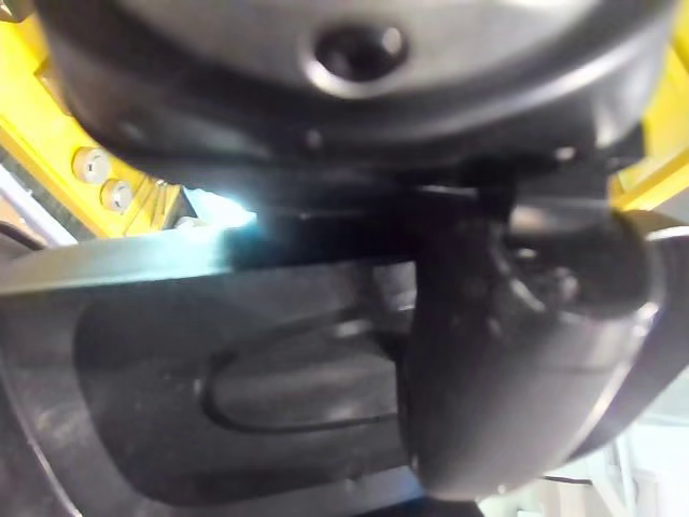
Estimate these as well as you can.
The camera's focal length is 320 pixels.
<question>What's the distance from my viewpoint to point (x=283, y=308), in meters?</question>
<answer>0.079 m</answer>
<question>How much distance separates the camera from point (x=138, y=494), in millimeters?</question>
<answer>99 mm</answer>
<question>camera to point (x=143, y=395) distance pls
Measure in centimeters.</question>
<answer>8.4 cm</answer>
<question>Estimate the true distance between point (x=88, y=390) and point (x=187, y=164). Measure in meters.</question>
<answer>0.067 m</answer>
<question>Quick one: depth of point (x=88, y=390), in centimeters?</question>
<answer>8.0 cm</answer>
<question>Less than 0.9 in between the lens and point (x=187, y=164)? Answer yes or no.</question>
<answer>no</answer>
